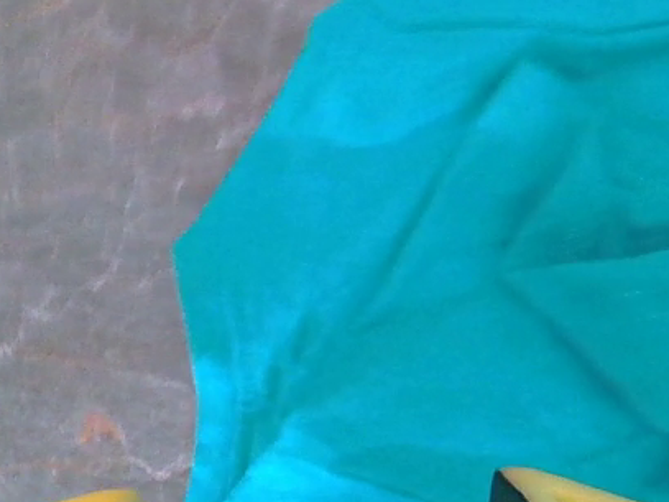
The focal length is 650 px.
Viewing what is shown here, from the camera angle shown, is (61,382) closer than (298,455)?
No

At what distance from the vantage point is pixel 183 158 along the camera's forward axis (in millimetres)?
238

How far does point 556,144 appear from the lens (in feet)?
0.66

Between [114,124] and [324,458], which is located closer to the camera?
[324,458]

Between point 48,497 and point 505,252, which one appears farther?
point 48,497

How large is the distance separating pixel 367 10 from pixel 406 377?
12.4 cm

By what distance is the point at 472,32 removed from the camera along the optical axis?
0.691 feet

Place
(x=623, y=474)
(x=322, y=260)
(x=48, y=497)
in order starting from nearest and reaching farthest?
(x=623, y=474) → (x=322, y=260) → (x=48, y=497)

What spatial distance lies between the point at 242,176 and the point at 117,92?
66 mm

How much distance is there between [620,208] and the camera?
0.19 m

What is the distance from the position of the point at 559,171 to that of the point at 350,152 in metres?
0.07

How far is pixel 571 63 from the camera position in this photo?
0.20m

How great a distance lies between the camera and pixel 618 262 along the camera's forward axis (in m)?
0.19

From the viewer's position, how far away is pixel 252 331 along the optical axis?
221 millimetres

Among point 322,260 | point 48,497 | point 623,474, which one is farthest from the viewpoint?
point 48,497

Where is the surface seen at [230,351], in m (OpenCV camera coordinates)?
(-0.036, 0.035, 0.223)

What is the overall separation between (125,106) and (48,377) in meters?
0.11

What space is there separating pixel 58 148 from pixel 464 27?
6.32 inches

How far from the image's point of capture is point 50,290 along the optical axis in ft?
0.81

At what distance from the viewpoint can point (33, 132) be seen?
0.26 m

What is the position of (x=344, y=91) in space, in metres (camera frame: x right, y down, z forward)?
(0.003, -0.054, 0.221)

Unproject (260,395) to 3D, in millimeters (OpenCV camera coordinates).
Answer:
(-25, 49, 216)

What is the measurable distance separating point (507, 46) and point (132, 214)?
14.4 centimetres
